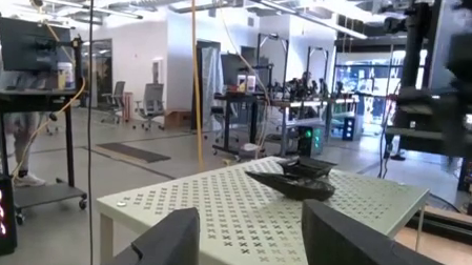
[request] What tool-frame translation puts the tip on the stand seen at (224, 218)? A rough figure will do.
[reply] That's 0.00 m to the left, 0.10 m down and 0.16 m forward.
